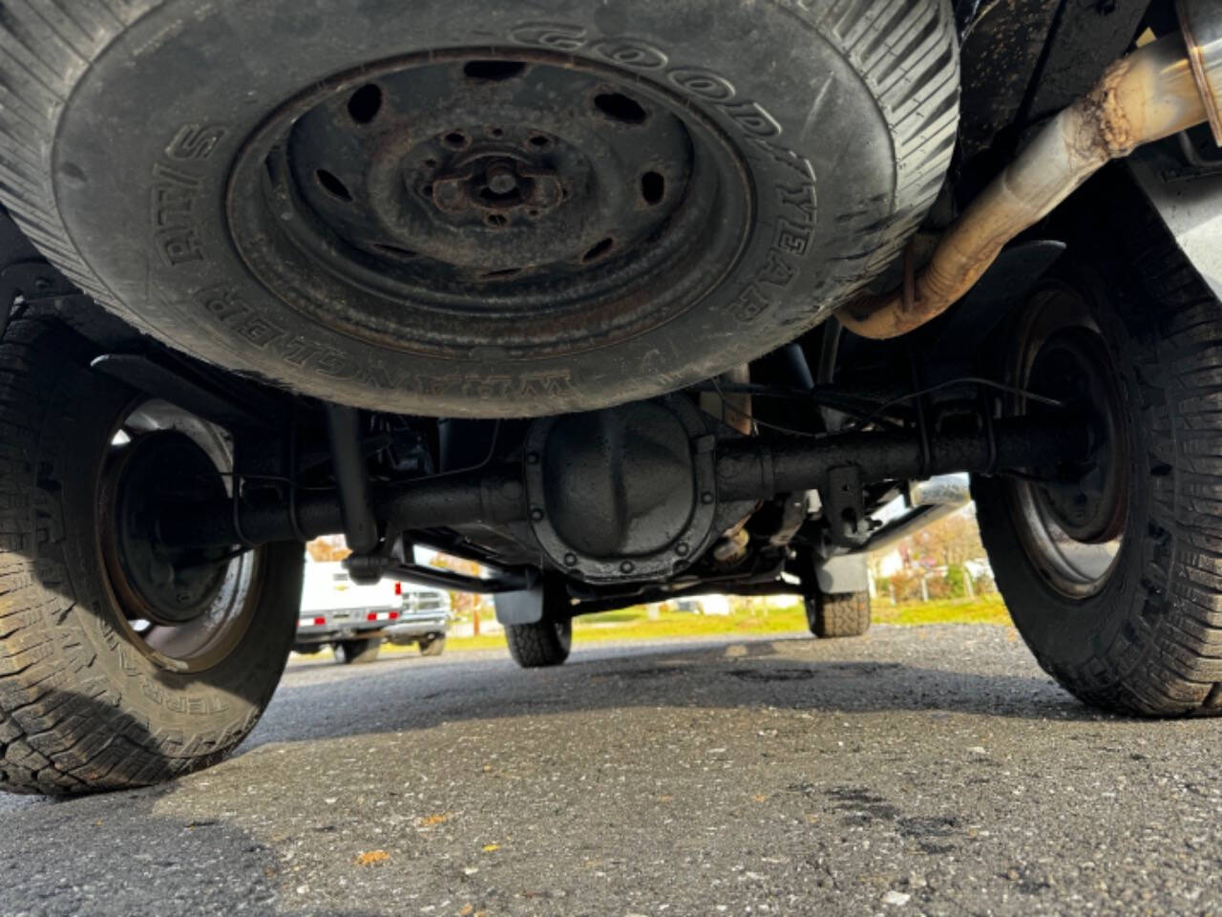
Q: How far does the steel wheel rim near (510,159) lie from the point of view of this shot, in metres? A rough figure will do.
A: Somewhere near 1.15 metres.
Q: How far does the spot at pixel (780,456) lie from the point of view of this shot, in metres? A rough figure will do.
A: Somewhere near 1.43 metres.
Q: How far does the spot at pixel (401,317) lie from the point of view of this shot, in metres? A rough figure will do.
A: Somewhere near 1.23 metres.
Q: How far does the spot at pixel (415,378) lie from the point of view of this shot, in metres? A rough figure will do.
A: Somewhere near 1.24 metres.
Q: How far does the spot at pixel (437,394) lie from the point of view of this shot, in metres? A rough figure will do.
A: Somewhere near 1.25 metres.
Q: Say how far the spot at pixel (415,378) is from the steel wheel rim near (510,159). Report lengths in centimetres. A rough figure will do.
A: Straight line: 24 centimetres.
